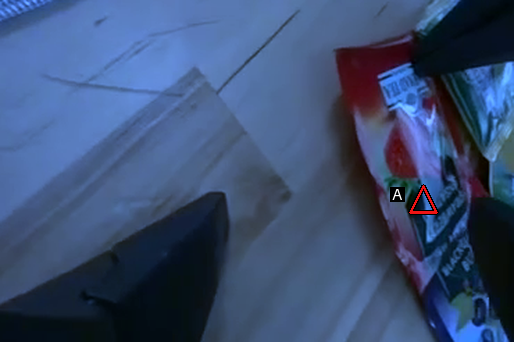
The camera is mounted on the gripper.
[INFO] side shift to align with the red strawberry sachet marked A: right: 1.0 inches
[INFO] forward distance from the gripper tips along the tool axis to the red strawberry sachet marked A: 1.6 inches
